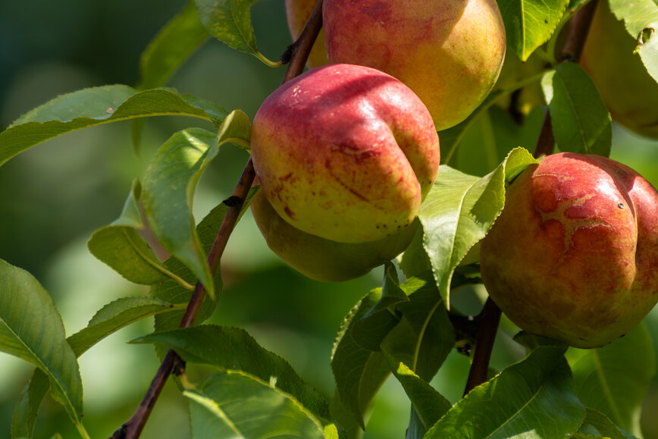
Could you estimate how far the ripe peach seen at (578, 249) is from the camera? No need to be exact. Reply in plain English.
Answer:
From the viewpoint of this photo, the ripe peach seen at (578, 249) is 421 mm away.
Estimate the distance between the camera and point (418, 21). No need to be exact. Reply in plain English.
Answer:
Point (418, 21) appears at a camera distance of 408 mm.
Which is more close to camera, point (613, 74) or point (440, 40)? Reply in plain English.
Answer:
In the depth comparison of point (613, 74) and point (440, 40), the closer one is point (440, 40).
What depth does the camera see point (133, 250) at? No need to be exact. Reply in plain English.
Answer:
The image puts point (133, 250) at a depth of 403 mm.
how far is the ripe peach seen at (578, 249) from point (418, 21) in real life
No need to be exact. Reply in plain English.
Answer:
The distance separating point (418, 21) and the ripe peach seen at (578, 249) is roughly 92 mm.
